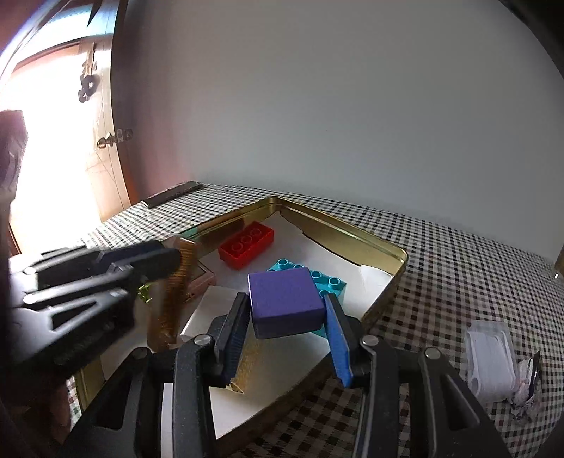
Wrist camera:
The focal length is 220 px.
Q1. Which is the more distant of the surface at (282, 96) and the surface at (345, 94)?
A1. the surface at (282, 96)

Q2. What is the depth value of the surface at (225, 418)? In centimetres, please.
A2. 10.3cm

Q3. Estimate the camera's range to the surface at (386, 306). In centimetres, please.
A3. 17.8cm

